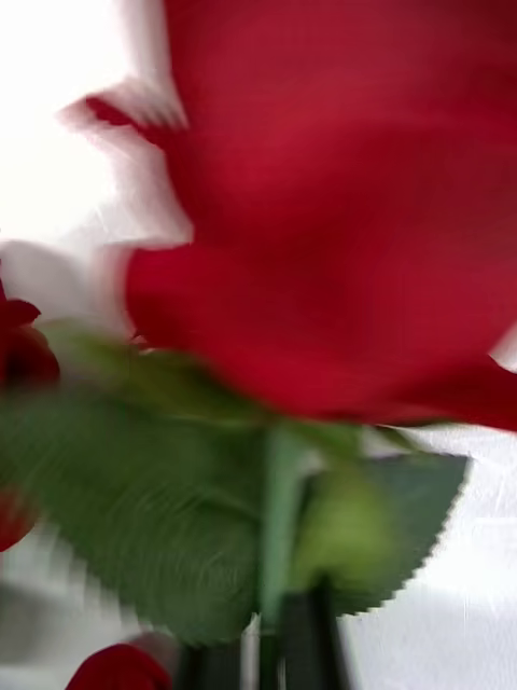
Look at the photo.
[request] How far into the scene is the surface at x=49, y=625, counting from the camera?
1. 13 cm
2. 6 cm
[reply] 1
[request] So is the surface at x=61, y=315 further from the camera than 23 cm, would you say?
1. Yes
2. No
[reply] 2
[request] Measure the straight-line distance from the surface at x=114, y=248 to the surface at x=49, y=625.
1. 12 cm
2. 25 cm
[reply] 1
